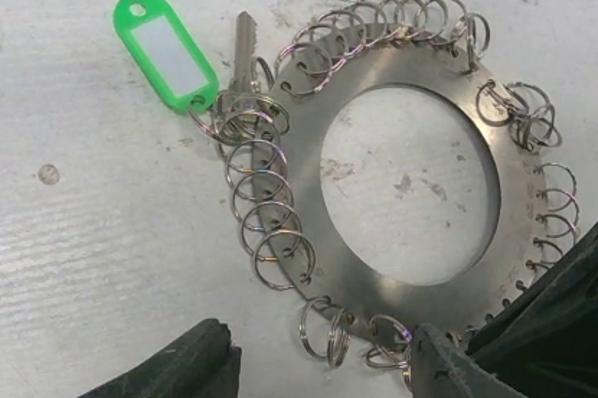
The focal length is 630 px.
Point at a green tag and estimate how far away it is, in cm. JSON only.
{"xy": [152, 31], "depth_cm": 22.4}
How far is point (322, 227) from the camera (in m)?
0.24
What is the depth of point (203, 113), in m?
0.23
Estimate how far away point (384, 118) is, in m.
0.26
